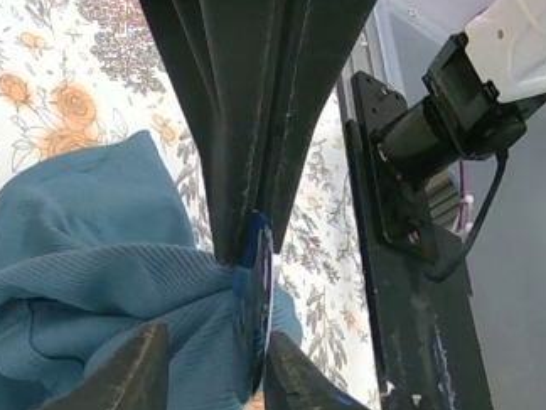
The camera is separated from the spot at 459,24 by 87 cm.
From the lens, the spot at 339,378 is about 44 cm away.
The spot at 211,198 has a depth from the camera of 16 cm.
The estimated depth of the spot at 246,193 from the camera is 15 cm.
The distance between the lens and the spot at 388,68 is 72 cm.
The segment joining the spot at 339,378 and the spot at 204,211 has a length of 14 cm.
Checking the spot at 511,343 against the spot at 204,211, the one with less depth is the spot at 204,211.
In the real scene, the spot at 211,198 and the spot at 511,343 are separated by 52 cm, point to point.
